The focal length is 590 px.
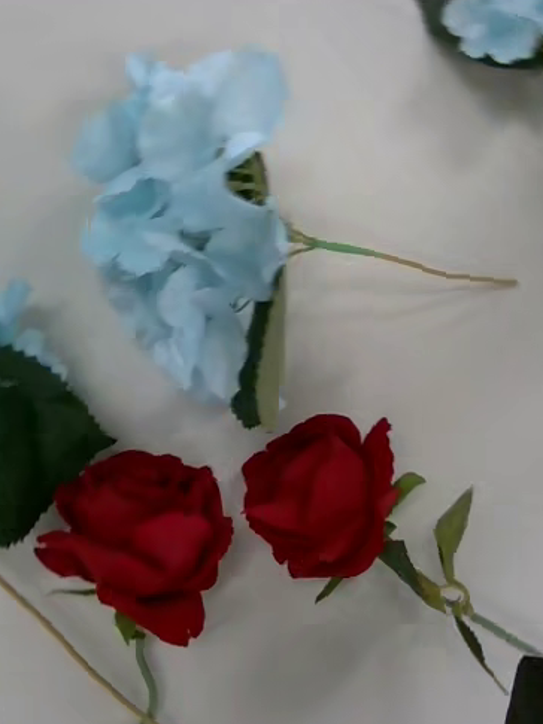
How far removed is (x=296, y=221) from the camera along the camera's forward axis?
0.36 metres

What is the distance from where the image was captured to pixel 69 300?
31.2 cm

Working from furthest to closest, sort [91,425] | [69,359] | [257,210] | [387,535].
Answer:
[387,535]
[69,359]
[91,425]
[257,210]

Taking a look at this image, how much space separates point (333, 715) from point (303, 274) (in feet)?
0.84

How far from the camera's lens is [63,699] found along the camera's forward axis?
0.28m

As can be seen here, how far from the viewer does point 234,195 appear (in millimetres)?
235

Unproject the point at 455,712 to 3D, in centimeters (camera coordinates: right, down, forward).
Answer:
(11.2, 21.4, 34.7)

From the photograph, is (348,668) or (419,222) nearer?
(348,668)

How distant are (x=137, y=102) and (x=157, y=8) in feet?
0.42

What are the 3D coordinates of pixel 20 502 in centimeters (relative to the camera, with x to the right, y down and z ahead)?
(-10.6, 6.0, 24.0)

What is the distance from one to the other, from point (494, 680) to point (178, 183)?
34.6 cm

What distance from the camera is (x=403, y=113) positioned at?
15.85 inches

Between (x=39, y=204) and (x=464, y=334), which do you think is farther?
(x=464, y=334)

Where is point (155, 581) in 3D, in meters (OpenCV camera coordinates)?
(-0.050, 0.096, 0.249)

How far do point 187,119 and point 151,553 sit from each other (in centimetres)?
18.6

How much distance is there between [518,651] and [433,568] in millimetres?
83

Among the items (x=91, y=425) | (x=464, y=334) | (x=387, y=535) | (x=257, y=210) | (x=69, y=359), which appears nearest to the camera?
(x=257, y=210)

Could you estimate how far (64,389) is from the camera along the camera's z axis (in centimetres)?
25.9

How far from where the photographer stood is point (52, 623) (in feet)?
0.93

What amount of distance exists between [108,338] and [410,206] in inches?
8.49

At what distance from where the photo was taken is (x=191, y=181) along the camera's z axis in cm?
22.8

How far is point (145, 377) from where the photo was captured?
318mm

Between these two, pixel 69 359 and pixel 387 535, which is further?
pixel 387 535
